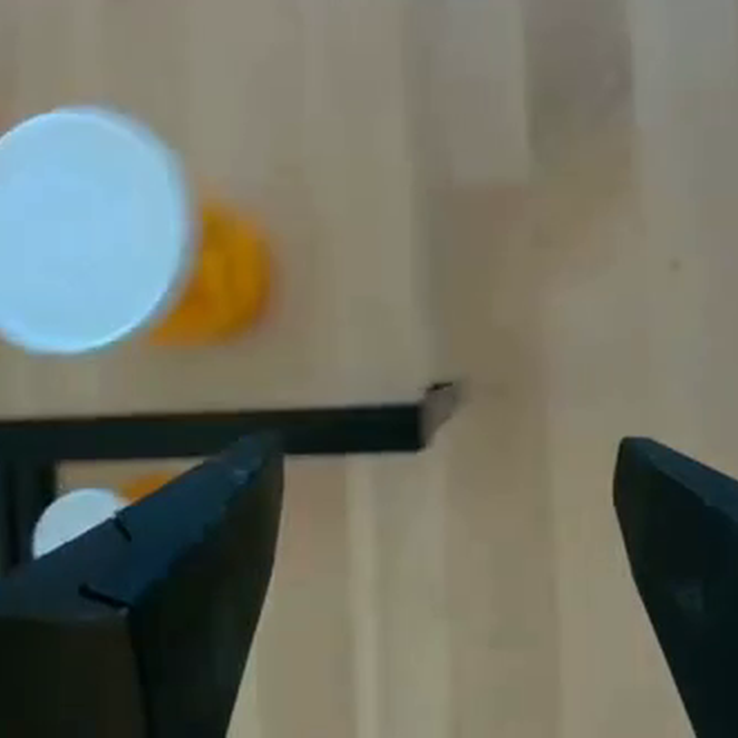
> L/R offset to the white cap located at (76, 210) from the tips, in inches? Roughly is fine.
Just about 3 in to the left.
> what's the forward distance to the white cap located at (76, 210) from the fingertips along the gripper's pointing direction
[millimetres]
That'd be 46 mm.
